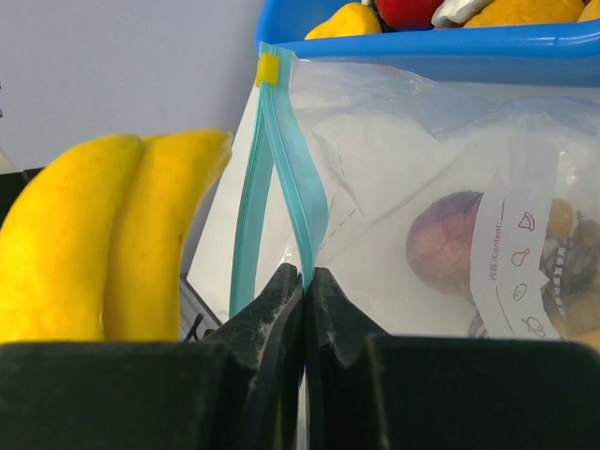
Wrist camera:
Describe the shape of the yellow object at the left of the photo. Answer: Long and slightly curved
Is the teal-blue zipper at x=287, y=169 more than 20 cm from where the picture was taken? (Y/N) Answer: N.
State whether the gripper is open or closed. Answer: The gripper is closed, with its jaws pinched together on the edge of the bag.
So is the surface at x=593, y=97 further from the camera than 18 cm, would you say? (Y/N) Answer: Y.
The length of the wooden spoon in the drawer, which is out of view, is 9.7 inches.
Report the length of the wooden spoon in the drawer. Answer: The wooden spoon in the drawer is 9.7 inches long.
Tell me the distance from the viewpoint to the surface at x=475, y=39. Answer in a sentence. Answer: The camera depth at the surface at x=475, y=39 is 23.4 cm.
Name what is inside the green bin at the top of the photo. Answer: The bin at the top is blue, not green, and it holds red and yellow items that look like toy produce.
